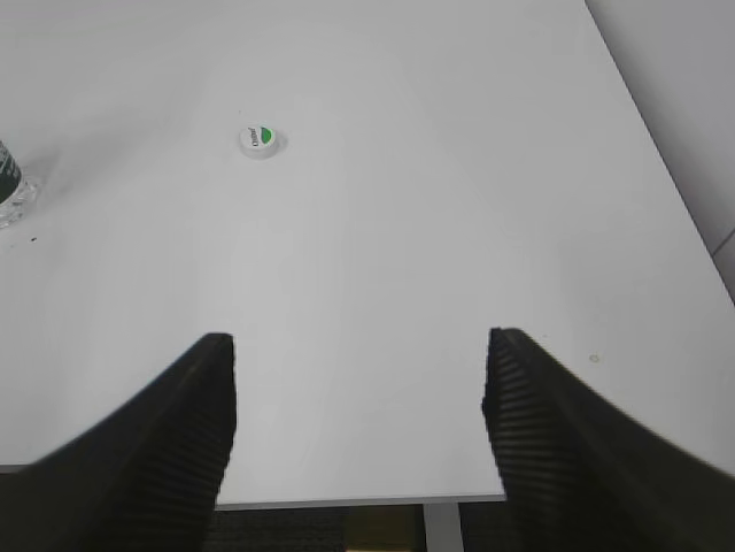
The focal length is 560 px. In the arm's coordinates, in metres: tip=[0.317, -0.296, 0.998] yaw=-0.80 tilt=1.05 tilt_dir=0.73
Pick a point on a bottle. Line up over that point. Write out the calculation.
Bottle: pixel (18, 190)
Where the gripper would land: (326, 551)
Error right in the image ≈ -0.238 m
Error up in the image ≈ 0.243 m
Image right, in the arm's axes = (cos(yaw), sin(yaw)) = (cos(-0.80), sin(-0.80)) = (0.697, -0.717)
Image up, in the arm's axes = (-sin(yaw), cos(yaw)) = (0.717, 0.697)
Move = error right · image right + error up · image up = -0.238 · (0.697, -0.717) + 0.243 · (0.717, 0.697) = (0.008, 0.340) m
New position = tip + move = (0.317, -0.296) + (0.008, 0.340) = (0.325, 0.044) m
Length of the move = √(0.008² + 0.340²) = 0.340 m
Lined up already (within 0.02 m)? 0.340 ≥ 0.02, so no
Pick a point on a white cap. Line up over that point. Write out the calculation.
White cap: pixel (258, 143)
Where the gripper would land: (326, 551)
Error right in the image ≈ -0.067 m
Error up in the image ≈ 0.314 m
Image right, in the arm's axes = (cos(yaw), sin(yaw)) = (cos(-0.80), sin(-0.80)) = (0.697, -0.717)
Image up, in the arm's axes = (-sin(yaw), cos(yaw)) = (0.717, 0.697)
Move = error right · image right + error up · image up = -0.067 · (0.697, -0.717) + 0.314 · (0.717, 0.697) = (0.178, 0.267) m
New position = tip + move = (0.317, -0.296) + (0.178, 0.267) = (0.495, -0.029) m
Length of the move = √(0.178² + 0.267²) = 0.321 m
Lined up already (within 0.02 m)? 0.321 ≥ 0.02, so no
